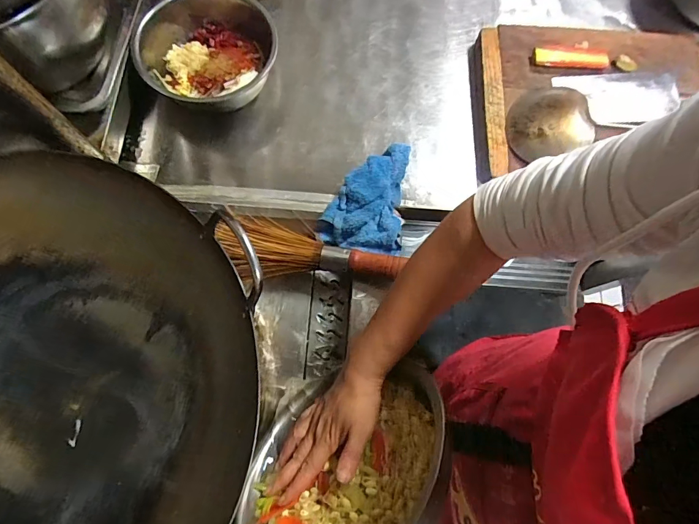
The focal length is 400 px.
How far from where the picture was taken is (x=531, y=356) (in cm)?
43.6

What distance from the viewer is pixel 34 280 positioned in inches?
19.85

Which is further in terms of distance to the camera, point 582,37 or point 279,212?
point 582,37

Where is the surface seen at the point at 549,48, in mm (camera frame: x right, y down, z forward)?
(335, -357, 672)

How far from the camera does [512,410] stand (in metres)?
0.39

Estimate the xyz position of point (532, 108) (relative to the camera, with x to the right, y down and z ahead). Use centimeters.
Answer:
(28.0, -23.6, 61.5)

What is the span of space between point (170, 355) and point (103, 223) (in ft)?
0.60

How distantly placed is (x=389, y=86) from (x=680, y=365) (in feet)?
2.01

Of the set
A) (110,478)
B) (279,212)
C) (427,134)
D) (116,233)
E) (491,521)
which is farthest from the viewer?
(427,134)

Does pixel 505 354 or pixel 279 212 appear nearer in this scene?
pixel 505 354

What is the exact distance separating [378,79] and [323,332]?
1.411 ft

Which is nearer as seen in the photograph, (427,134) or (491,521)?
(491,521)

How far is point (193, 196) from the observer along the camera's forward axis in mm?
594

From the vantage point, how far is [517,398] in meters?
0.40

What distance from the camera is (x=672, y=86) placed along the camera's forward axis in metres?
0.66

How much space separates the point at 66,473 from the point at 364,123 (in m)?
0.61

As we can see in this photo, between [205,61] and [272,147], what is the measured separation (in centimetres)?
16.8

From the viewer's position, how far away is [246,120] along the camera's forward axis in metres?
0.66

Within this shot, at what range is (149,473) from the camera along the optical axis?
0.44m

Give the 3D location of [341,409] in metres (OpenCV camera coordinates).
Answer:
(-0.009, 0.159, 0.433)

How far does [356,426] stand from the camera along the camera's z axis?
41.4cm

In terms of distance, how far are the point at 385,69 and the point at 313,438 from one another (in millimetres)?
588

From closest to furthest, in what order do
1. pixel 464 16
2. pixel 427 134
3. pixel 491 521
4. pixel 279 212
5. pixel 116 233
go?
pixel 491 521
pixel 116 233
pixel 279 212
pixel 427 134
pixel 464 16
